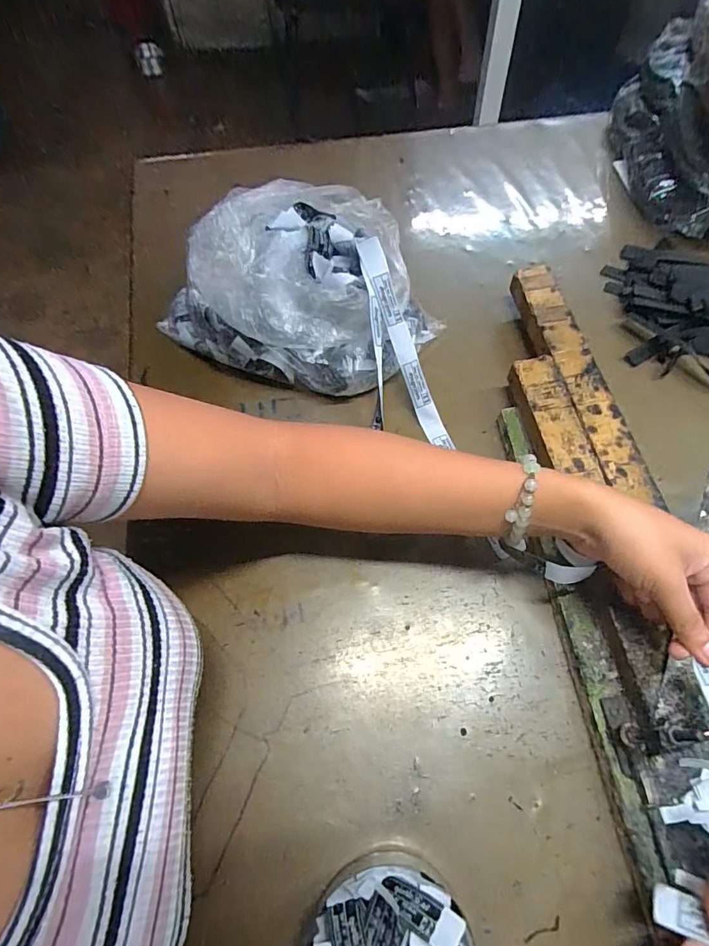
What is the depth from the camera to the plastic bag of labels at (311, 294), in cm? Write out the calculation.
Edge pixels: (157, 325), (444, 327)
Actual size parallel to the image plane ≈ 27.0 cm
Apparent size = √((444 - 157)² + (327 - 325)²) = 287 px
Focal length ≈ 460 px
Depth = focal length × actual size / apparent size = 460 × 27.0 / 287 = 43.3 cm
